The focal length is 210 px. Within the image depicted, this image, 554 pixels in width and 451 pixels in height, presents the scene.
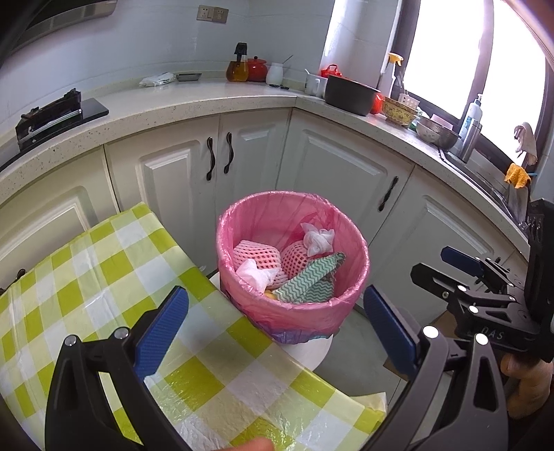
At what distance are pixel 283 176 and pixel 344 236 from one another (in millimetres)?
528

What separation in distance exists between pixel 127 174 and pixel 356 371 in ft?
3.541

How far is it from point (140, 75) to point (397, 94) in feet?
4.134

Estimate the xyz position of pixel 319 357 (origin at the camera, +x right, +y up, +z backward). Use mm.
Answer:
(92, -272, -389)

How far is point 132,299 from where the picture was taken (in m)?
0.259

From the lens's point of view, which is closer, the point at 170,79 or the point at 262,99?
the point at 262,99

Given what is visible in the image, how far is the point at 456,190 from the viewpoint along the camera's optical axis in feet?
1.368

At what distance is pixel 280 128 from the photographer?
68.9cm

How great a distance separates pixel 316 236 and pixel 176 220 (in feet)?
1.341

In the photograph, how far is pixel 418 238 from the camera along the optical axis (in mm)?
578

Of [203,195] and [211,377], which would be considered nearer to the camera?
[211,377]

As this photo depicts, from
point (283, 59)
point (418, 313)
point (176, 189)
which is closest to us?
point (176, 189)

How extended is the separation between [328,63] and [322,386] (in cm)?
109.3

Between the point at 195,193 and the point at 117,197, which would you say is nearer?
the point at 117,197

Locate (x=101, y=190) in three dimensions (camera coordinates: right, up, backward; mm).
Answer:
(-365, 80, -333)

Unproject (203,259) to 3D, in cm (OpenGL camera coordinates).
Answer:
(-27.7, -11.9, -78.0)

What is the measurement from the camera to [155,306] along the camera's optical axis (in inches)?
10.40

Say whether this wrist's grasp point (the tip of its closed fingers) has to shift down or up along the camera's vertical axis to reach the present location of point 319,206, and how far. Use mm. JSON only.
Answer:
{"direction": "up", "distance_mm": 76}

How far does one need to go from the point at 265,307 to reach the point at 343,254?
0.637 feet

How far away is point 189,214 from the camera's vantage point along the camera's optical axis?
0.599m

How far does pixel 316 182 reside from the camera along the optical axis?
0.758 metres

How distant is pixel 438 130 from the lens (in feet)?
2.096

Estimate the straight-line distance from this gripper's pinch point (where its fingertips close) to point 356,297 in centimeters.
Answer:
18.4

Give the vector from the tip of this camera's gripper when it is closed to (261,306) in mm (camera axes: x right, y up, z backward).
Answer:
(-17, -57, -110)

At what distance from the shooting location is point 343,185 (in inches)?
27.19

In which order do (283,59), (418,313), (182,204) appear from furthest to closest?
1. (283,59)
2. (418,313)
3. (182,204)

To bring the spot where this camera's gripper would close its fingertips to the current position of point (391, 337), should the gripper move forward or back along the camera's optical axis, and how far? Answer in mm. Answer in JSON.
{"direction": "back", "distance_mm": 55}
